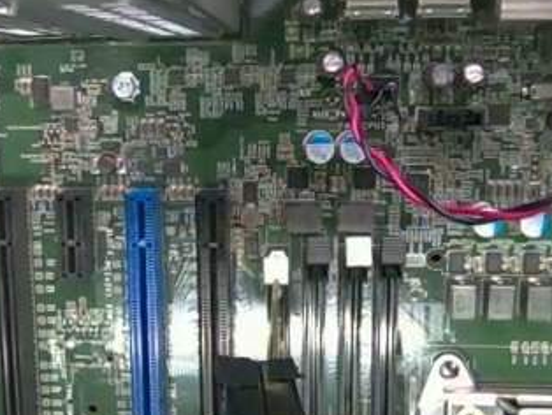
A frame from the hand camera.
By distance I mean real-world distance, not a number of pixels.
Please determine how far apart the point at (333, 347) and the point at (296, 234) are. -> approximately 3.5 cm
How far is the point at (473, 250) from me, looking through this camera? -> approximately 20.2 cm
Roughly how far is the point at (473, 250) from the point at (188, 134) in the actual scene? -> approximately 8.8 cm
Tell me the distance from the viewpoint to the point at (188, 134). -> approximately 19.9 cm
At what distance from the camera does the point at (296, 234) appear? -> approximately 20.1 cm
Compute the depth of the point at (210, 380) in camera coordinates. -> approximately 20.9 cm
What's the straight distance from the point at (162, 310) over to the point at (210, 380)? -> approximately 2.5 cm
